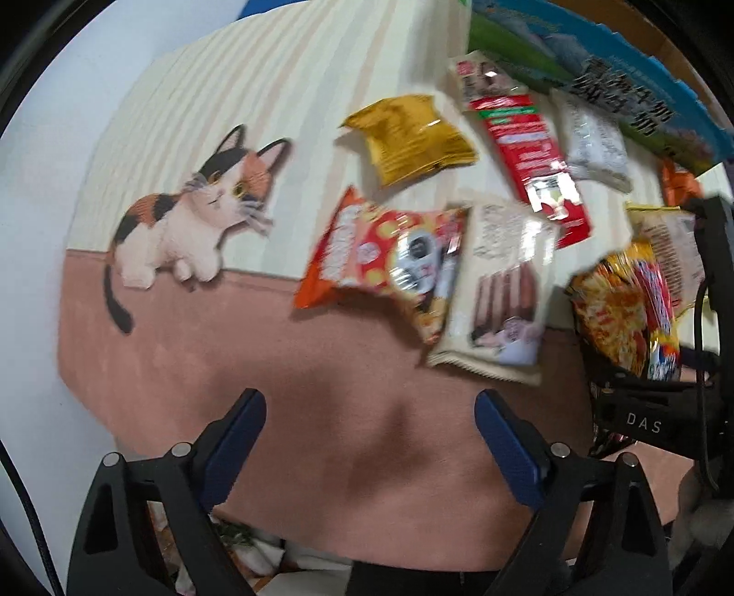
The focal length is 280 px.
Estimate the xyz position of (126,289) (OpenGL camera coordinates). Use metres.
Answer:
(-0.253, 0.021, -0.214)

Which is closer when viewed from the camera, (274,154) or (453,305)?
(453,305)

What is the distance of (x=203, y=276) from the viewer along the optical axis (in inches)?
7.71

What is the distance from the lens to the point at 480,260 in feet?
0.49

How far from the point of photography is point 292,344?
182 millimetres

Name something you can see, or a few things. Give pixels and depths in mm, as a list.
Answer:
- mat (321,366): 179 mm

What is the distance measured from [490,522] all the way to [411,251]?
0.21 meters

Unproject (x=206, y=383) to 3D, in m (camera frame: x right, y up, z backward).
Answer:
(-0.128, -0.059, -0.192)

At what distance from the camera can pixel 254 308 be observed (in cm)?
18.8

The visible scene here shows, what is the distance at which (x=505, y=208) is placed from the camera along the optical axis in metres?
0.15

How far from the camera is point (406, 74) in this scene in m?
0.18

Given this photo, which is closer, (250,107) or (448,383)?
(448,383)

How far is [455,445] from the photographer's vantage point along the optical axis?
0.550 feet

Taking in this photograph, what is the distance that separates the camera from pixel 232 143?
203mm

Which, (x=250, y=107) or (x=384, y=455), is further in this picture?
(x=250, y=107)

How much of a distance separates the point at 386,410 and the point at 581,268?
16.9 cm

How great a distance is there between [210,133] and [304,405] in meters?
0.27

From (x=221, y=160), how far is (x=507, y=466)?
285 mm
